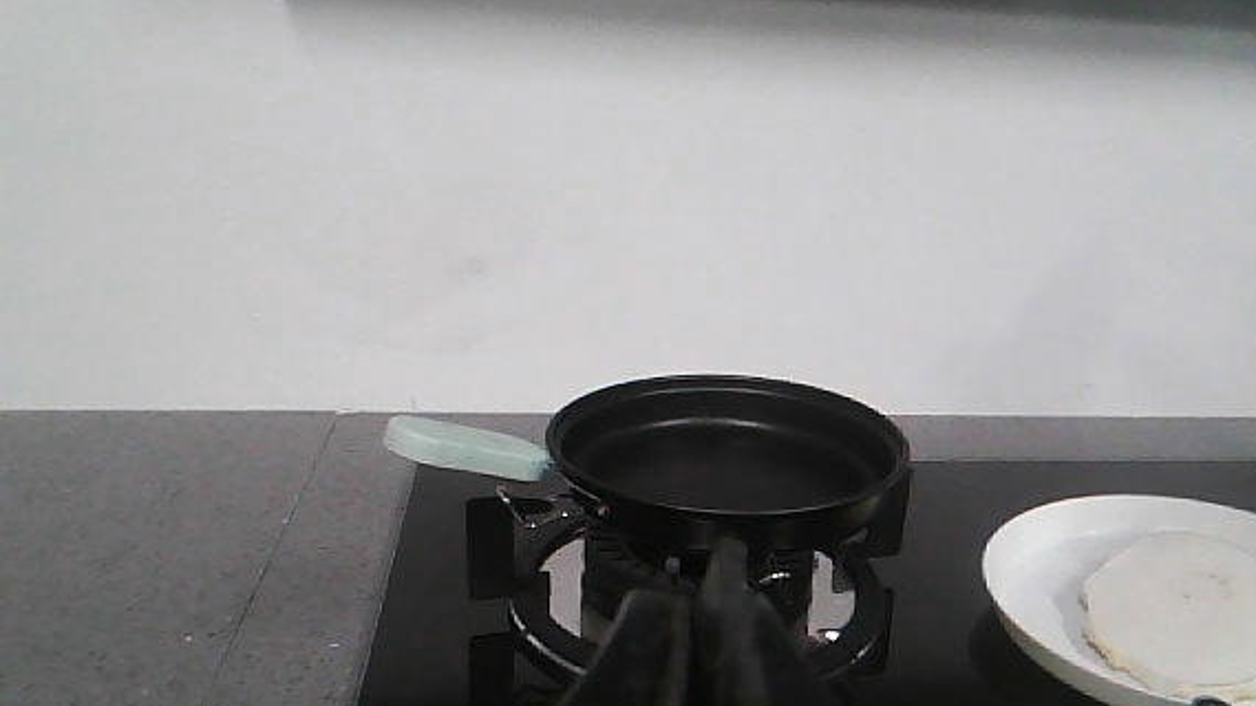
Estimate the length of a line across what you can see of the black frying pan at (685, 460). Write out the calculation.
Physical size ≈ 20.9 cm
Edges: (422, 462), (908, 462)
Size in the image = 908 − 422 = 486 px
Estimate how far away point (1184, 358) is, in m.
0.83
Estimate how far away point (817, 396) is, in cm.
55.5
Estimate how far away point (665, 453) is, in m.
0.54
